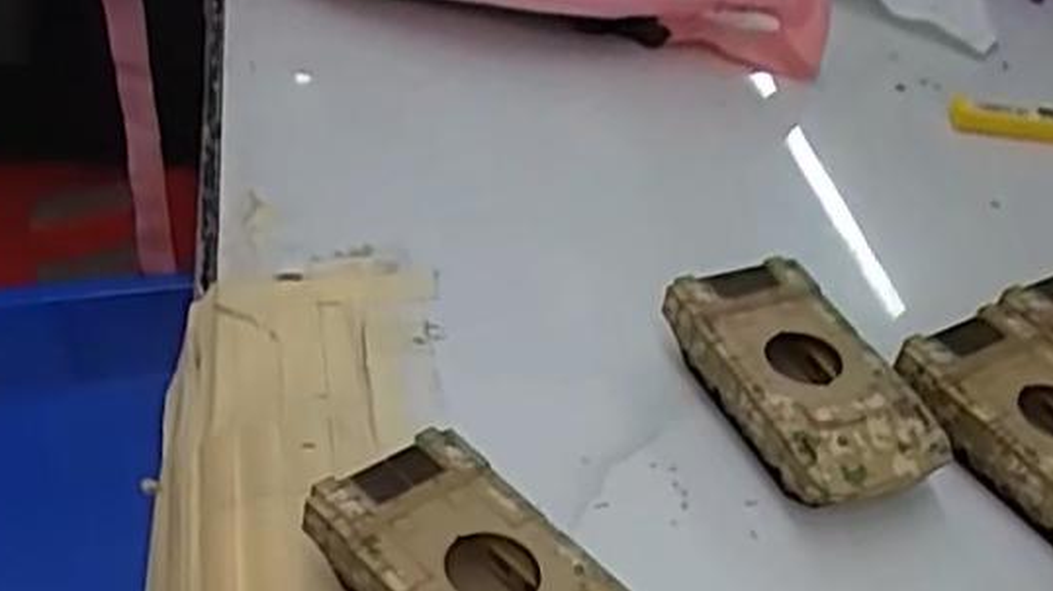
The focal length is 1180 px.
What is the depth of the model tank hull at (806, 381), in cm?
37.2
